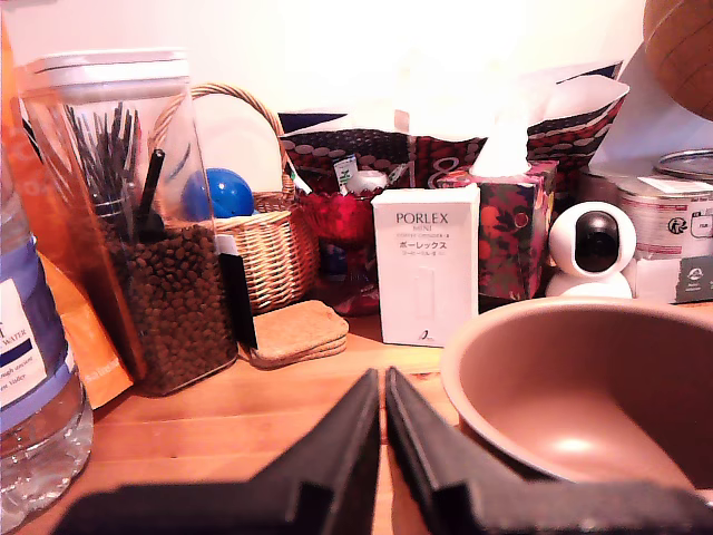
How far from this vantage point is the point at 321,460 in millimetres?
85

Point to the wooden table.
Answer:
[257,414]

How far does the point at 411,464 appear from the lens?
9.0cm

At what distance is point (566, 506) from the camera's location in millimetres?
53

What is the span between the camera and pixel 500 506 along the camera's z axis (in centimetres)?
5.4

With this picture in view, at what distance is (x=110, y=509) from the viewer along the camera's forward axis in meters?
0.055

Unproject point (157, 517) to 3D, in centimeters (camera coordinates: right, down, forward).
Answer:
(-2.2, 2.7, 5.4)

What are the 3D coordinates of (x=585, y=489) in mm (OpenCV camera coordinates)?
(25, 25, 56)

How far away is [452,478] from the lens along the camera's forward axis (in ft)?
0.258

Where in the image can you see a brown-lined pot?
(579, 390)

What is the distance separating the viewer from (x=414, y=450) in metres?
0.089

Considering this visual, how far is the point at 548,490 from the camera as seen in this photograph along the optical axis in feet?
0.183
